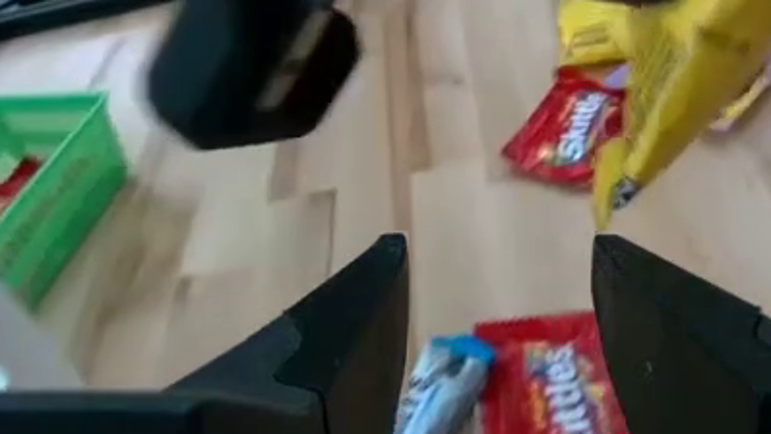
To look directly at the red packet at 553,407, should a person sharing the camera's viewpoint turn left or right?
right
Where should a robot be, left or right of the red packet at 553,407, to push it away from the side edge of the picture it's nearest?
right
